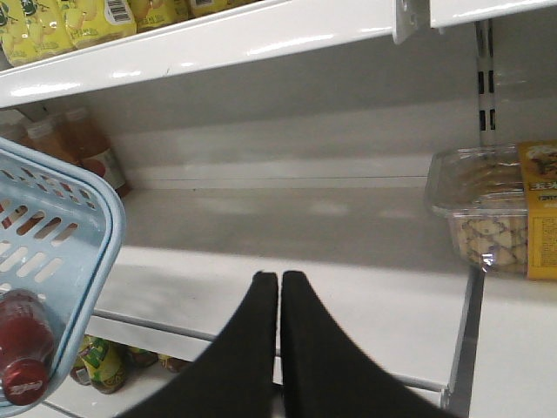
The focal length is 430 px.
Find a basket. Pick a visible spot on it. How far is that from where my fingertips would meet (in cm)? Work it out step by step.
Where the fingertips would meet: at (278, 303), depth ≈ 12.0 cm
Basket: at (63, 226), depth ≈ 44.4 cm
Forward = object depth − fingertip depth = 44.4 − 12.0 = 32.4 cm
Right of the fingertips ≈ -22.0 cm
Down from the fingertips ≈ 0.1 cm
Total distance = √(forward² + right² + down²) = √(32.4² + (-22.0)² + 0.1²) = 39.2 cm
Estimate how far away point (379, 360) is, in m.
0.385
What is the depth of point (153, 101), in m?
0.822
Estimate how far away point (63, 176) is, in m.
0.359
